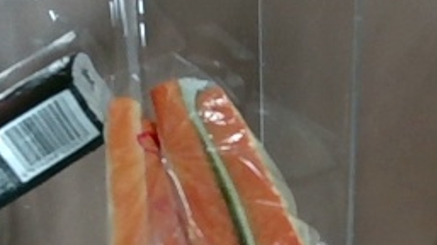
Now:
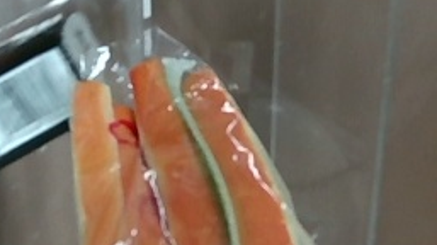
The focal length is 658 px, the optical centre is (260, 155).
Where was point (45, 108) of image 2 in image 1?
[61, 139]
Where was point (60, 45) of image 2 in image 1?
[71, 84]
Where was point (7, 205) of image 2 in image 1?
[21, 225]
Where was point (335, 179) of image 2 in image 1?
[322, 185]
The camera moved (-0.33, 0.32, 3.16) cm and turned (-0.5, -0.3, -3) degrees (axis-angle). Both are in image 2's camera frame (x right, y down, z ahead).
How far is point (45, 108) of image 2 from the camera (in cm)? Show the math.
Match in image 1: (61, 139)
Lens distortion: small
With the camera's turn undone = (61, 139) rotated by (0.5, 0.3, 3) degrees = (66, 123)
Disparity in x = 66 - 45 = 21 px
Pixels from centre = 66 - 260 = -194 px
Depth = (focal length × move right - pixels from centre × move ahead) / disparity = (658 × (-0.33) - (-194) × 3.16) / 21 = (-217.14 - (-613.04)) / 21 = 395.9 / 21 = 18.9 cm
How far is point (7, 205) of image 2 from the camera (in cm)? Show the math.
Match in image 1: (21, 225)
Lens distortion: small
With the camera's turn undone = (21, 225) rotated by (0.5, 0.3, 3) degrees = (22, 207)
Disparity in x = 22 - 7 = 15 px
Pixels from centre = 22 - 260 = -238 px
Depth = (focal length × move right - pixels from centre × move ahead) / disparity = (658 × (-0.33) - (-238) × 3.16) / 15 = (-217.14 - (-752.08)) / 15 = 534.94 / 15 = 35.7 cm
